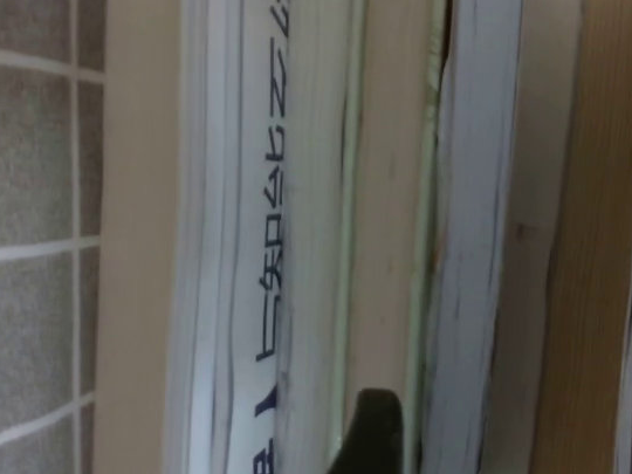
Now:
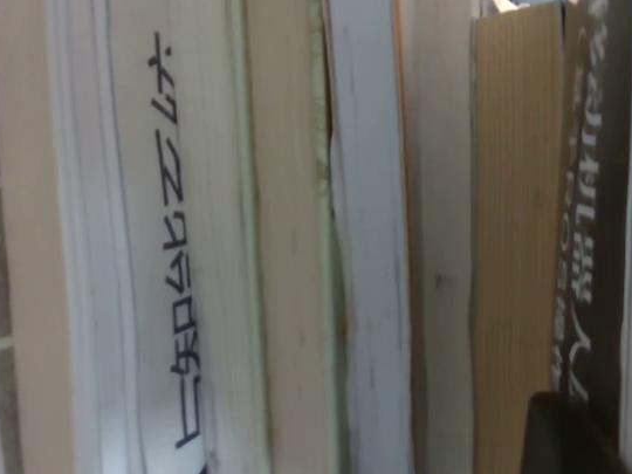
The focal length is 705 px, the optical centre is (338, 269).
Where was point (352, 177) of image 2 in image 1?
[462, 103]
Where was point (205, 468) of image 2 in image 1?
[276, 388]
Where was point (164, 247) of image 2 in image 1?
[266, 157]
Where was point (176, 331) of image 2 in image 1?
[266, 245]
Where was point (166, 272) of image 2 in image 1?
[265, 182]
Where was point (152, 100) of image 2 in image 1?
[271, 7]
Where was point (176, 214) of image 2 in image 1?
[278, 128]
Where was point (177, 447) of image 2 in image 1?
[257, 360]
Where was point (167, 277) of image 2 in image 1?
[265, 189]
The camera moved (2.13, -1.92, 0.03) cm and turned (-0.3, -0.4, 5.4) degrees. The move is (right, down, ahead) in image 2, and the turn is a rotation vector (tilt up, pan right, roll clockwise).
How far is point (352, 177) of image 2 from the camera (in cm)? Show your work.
In image 1: (462, 103)
Lens distortion: small
With the camera's turn undone = (462, 103) rotated by (0.3, 0.4, -5.4) degrees = (451, 88)
Parallax in x = 451 - 352 = 99 px
Pixels from centre = 451 - 338 = 113 px
Depth = (focal length × move right - pixels from centre × move ahead) / parallax = (705 × 2.13 - 113 × 0.03) / 99 = (1501.65 - 3.39) / 99 = 1498.26 / 99 = 15.1 cm
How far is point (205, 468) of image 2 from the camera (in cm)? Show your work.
In image 1: (276, 388)
Lens distortion: small
With the camera's turn undone = (276, 388) rotated by (0.3, 0.4, -5.4) degrees = (292, 389)
Parallax in x = 292 - 205 = 87 px
Pixels from centre = 292 - 338 = -46 px
Depth = (focal length × move right - pixels from centre × move ahead) / parallax = (705 × 2.13 - (-46) × 0.03) / 87 = (1501.65 - (-1.38)) / 87 = 1503.03 / 87 = 17.3 cm
